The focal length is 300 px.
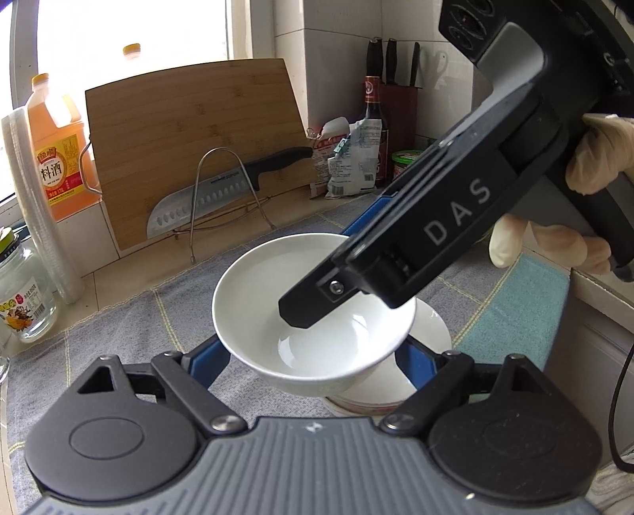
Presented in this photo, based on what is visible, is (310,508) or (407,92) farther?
(407,92)

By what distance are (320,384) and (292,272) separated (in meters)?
0.090

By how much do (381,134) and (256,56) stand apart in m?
0.329

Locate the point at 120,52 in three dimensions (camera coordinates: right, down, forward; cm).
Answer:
(-33.3, -36.6, 32.2)

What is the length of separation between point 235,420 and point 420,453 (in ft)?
0.139

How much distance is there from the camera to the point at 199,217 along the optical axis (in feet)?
1.350

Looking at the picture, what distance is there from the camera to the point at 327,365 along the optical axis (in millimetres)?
154

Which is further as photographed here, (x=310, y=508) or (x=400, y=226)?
(x=400, y=226)

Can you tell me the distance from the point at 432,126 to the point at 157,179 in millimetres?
604

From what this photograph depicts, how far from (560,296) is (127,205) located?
0.632 metres

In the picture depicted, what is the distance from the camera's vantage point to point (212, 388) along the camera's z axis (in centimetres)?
24.6

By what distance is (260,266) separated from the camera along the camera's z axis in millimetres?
182

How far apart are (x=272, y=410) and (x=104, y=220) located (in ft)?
1.318

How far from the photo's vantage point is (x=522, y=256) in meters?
0.399

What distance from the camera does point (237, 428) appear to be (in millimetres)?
58

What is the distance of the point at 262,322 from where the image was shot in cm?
16.8

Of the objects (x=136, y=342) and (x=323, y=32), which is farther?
(x=323, y=32)

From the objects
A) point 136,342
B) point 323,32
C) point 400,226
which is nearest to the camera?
point 400,226

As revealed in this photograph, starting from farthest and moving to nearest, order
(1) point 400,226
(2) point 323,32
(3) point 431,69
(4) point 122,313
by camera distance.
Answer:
(3) point 431,69, (2) point 323,32, (4) point 122,313, (1) point 400,226

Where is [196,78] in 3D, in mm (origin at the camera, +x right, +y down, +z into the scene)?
(-187, -298, 375)

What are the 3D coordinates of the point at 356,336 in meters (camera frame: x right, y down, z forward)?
(0.025, 0.042, 0.168)

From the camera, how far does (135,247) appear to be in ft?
1.475

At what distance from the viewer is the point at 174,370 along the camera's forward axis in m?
0.083
